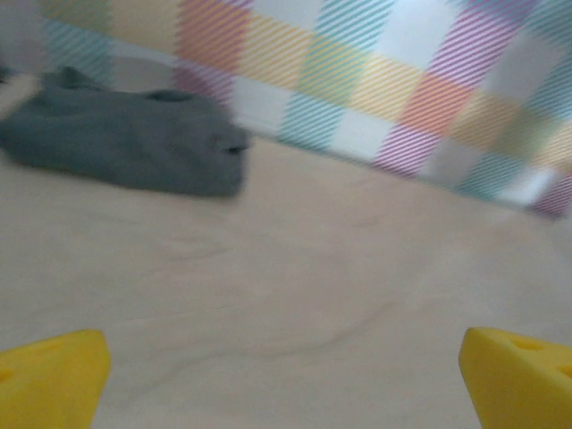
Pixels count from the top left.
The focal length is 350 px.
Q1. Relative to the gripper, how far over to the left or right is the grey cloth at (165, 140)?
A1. Should be 5.1in left.

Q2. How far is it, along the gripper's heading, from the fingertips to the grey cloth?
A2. Estimated 12.7in.

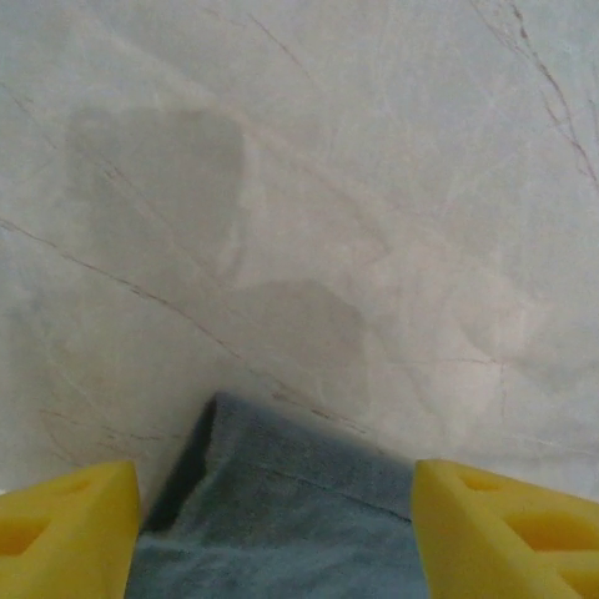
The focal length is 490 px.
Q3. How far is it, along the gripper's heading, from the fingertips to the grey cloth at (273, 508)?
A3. Estimated 0.3in.

